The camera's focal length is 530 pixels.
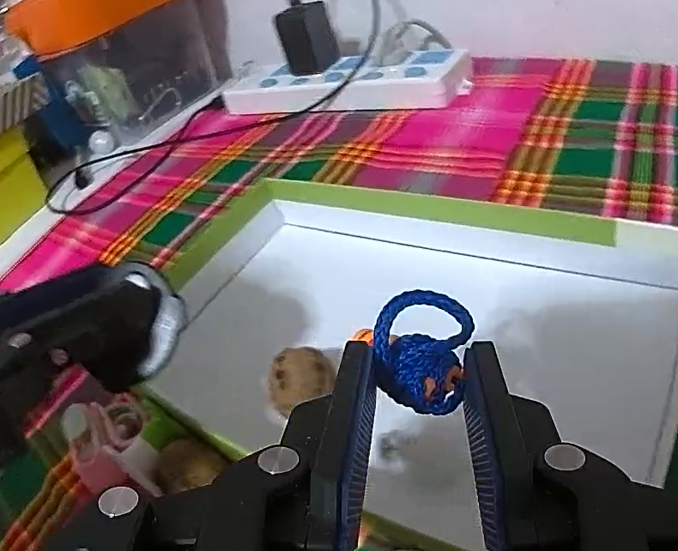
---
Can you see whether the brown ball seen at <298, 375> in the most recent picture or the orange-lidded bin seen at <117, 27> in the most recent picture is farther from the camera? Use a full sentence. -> Measured from the camera, the farther of the brown ball seen at <298, 375> in the most recent picture and the orange-lidded bin seen at <117, 27> in the most recent picture is the orange-lidded bin.
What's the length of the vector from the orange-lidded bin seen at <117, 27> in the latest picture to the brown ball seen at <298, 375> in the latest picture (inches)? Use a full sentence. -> Between the orange-lidded bin seen at <117, 27> in the latest picture and the brown ball seen at <298, 375> in the latest picture, the distance is 18.9 inches.
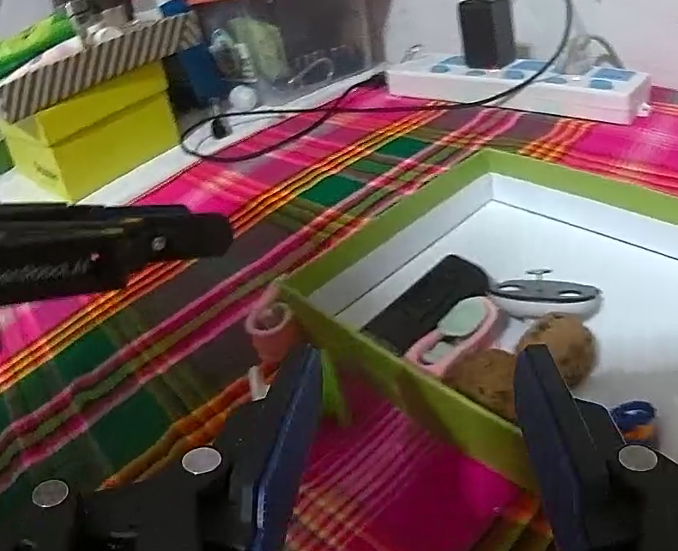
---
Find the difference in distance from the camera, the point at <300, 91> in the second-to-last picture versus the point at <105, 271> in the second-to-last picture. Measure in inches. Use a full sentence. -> Depth-wise, the point at <300, 91> in the second-to-last picture exceeds the point at <105, 271> in the second-to-last picture by 11.4 inches.
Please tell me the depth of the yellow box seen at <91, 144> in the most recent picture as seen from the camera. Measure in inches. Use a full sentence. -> The yellow box seen at <91, 144> in the most recent picture sits 18.6 inches from the camera.
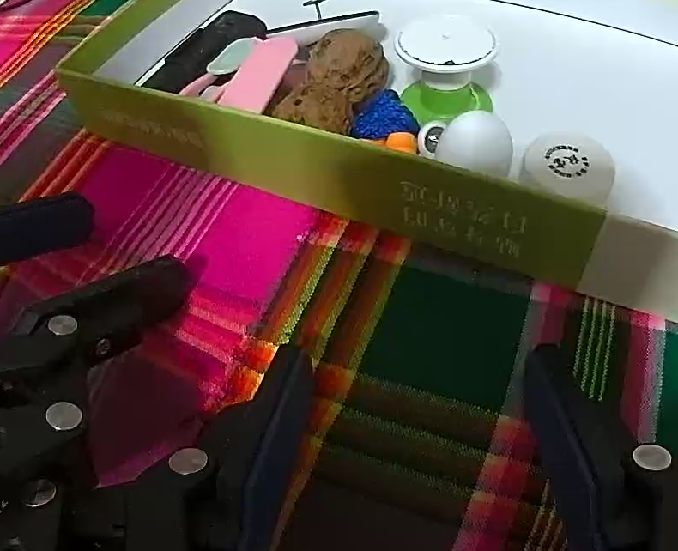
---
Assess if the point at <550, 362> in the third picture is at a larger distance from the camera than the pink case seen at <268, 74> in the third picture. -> No.
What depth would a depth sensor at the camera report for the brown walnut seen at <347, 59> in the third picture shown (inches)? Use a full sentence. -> The distance between the camera and the brown walnut seen at <347, 59> in the third picture shown comes out to 6.5 inches.
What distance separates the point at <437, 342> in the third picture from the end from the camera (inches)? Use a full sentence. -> The point at <437, 342> in the third picture from the end sits 4.7 inches from the camera.
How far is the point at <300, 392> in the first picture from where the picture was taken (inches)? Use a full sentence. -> From where the picture was taken, the point at <300, 392> in the first picture is about 7.9 inches away.
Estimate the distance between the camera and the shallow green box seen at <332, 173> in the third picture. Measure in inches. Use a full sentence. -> The camera sees the shallow green box seen at <332, 173> in the third picture at a depth of 5.6 inches.
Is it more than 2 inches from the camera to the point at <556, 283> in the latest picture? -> Yes.
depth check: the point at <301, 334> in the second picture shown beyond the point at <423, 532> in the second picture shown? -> Yes.
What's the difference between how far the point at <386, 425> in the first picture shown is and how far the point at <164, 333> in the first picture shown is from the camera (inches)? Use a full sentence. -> The depth of the point at <386, 425> in the first picture shown exceeds that of the point at <164, 333> in the first picture shown by 1.1 inches.
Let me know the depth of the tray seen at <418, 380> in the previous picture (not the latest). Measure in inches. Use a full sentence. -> The range from the camera to the tray seen at <418, 380> in the previous picture (not the latest) is 6.7 inches.
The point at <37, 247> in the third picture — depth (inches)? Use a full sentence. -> The z-distance from the camera to the point at <37, 247> in the third picture is 6.0 inches.
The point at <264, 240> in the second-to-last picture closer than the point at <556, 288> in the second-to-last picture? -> No.
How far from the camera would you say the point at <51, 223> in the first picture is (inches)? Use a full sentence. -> Looking through the camera, the point at <51, 223> in the first picture is about 18.8 inches away.
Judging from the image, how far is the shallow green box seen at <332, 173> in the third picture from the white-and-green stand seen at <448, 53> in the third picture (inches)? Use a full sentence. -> The white-and-green stand seen at <448, 53> in the third picture lies at a distance from the shallow green box seen at <332, 173> in the third picture of about 2.1 inches.
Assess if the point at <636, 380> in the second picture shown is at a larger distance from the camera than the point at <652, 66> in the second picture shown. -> No.
